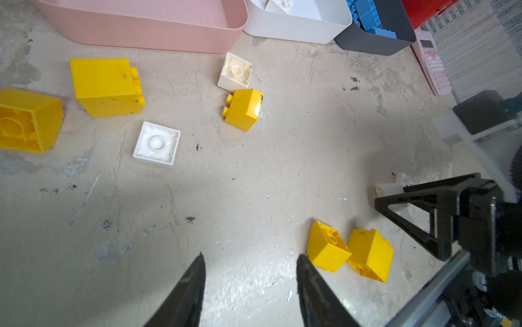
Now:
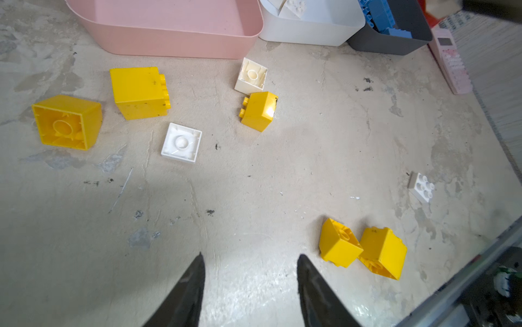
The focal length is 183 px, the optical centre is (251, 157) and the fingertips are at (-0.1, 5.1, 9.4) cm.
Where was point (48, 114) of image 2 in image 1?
out of view
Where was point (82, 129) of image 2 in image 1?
[35, 128]
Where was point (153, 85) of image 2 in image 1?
[123, 79]
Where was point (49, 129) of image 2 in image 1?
out of view
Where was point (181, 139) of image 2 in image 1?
[157, 139]
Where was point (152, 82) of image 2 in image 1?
[122, 75]
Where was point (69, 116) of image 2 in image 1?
[18, 113]
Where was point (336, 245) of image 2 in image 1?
[324, 250]
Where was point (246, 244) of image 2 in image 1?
[229, 253]
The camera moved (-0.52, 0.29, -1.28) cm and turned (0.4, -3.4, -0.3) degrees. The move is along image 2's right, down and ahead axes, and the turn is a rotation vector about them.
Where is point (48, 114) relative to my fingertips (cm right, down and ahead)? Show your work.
In image 1: out of view, so can't triangulate
Depth ~ 14.4 cm
Right of the camera ~ -16.0 cm
Down from the camera ~ -3.2 cm
From the fingertips = (right, down, depth) - fingertips = (-16.0, -3.2, 14.4) - (-0.1, 5.1, 9.4) = (-15.9, -8.3, 5.0) cm
Between the fingers? no
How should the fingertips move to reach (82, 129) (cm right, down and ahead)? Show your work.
In image 1: (35, 128)
Lens distortion: small
Corrected for the turn = (35, 128) rotated by (-0.4, 3.4, 0.3) degrees = (60, 130)
Shift in x = 60 - 82 = -22 px
Pixels from centre = 60 - 251 = -191 px
Depth = (focal length * move right - pixels from centre * move ahead) / shift = (183 * (-0.52) - (-191) * (-1.28)) / (-22) = (-95.16 - 244.48) / (-22) = -339.64 / (-22) = 15.4 cm
Right of the camera ~ -14.2 cm
Down from the camera ~ -2.2 cm
From the fingertips = (right, down, depth) - fingertips = (-14.2, -2.2, 15.4) - (-0.1, 5.1, 9.4) = (-14.1, -7.3, 6.0) cm
Between the fingers? no
